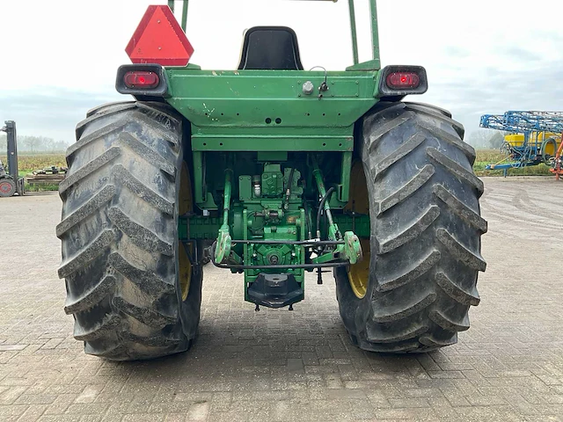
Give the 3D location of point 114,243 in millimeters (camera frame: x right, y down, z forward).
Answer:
(-913, 181, 2688)

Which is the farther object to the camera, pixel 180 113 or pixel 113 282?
pixel 180 113

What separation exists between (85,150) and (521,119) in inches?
1045

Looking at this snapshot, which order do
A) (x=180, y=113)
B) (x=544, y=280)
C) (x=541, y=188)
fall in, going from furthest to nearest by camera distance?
(x=541, y=188) → (x=544, y=280) → (x=180, y=113)

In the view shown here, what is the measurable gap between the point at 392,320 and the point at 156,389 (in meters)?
1.56

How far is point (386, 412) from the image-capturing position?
2865 mm

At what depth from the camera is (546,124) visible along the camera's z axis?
960 inches

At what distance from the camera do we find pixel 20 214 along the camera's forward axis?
13406 millimetres

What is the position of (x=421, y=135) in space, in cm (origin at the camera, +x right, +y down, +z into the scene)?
(86, -46, 303)

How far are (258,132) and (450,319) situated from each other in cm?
171

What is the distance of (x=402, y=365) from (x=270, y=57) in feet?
8.81

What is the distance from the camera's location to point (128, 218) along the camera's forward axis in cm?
269

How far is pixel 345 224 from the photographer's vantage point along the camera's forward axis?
159 inches

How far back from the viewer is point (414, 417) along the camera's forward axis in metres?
2.82

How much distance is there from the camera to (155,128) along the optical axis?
9.93 ft

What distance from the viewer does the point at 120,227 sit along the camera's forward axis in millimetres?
2676

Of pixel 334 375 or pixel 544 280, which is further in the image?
pixel 544 280

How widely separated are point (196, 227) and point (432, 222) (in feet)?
6.12

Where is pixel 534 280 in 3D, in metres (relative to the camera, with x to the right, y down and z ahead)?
(3.17, 0.88, 6.14)

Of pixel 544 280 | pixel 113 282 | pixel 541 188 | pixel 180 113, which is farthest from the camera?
pixel 541 188

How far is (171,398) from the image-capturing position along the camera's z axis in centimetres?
303

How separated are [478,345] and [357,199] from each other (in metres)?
1.53
